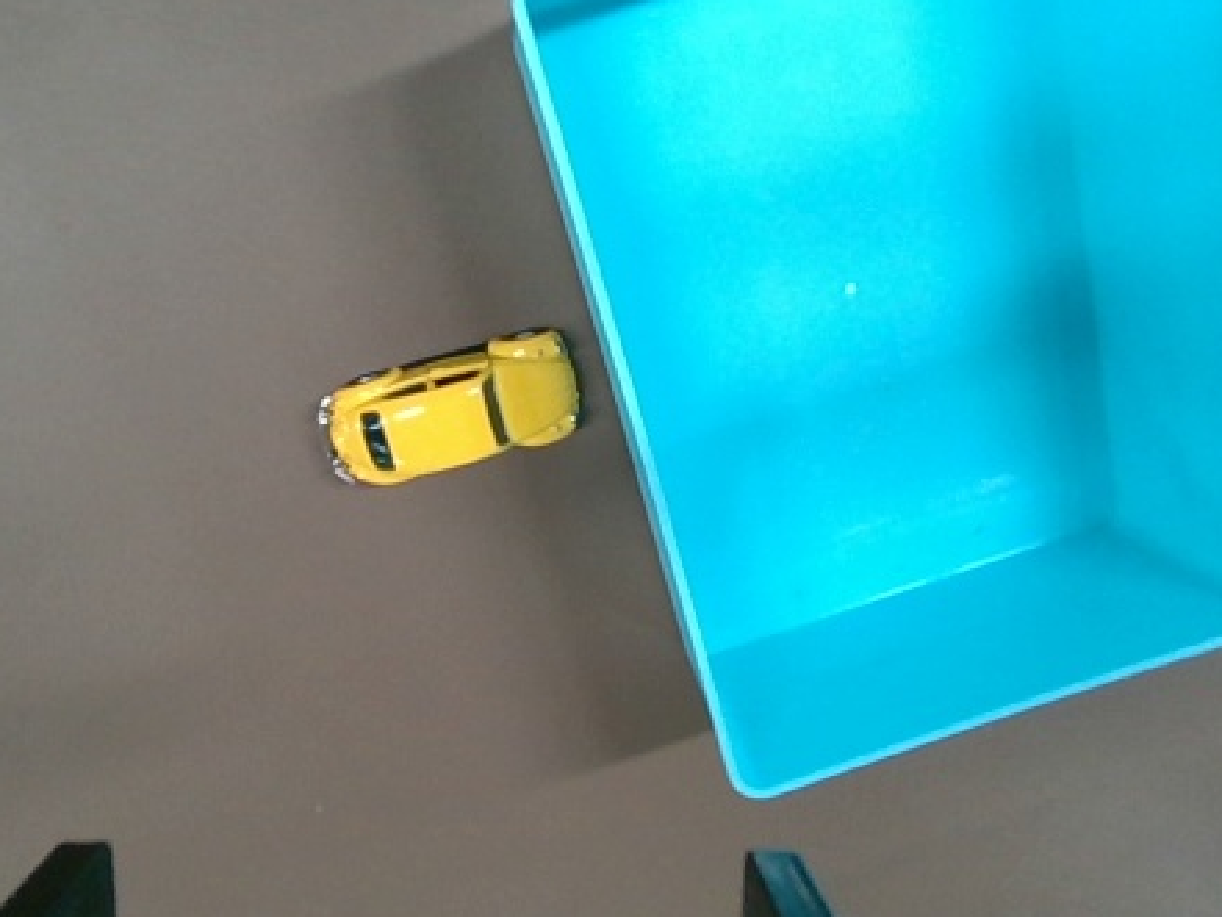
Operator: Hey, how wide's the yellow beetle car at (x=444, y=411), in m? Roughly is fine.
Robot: 0.05 m wide.
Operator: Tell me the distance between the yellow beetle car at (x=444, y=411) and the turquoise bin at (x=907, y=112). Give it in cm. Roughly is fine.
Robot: I'd say 23 cm.
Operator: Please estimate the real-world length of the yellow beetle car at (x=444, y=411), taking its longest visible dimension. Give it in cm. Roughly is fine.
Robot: 11 cm or so.
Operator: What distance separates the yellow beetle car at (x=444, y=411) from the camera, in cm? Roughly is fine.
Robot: About 44 cm from the camera.
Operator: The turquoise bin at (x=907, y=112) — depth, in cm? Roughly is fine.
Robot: 45 cm from the camera.
